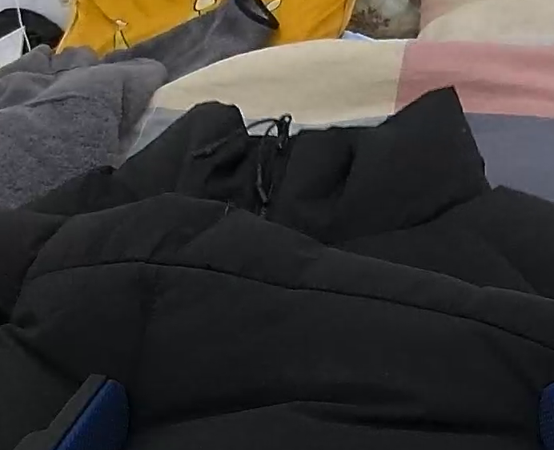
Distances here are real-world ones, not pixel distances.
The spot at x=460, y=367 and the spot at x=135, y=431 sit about 8 centimeters from each other.
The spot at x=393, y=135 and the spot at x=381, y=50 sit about 25 centimeters from each other.
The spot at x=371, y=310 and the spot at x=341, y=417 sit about 3 centimeters from each other.
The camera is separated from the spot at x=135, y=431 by 11 centimeters.
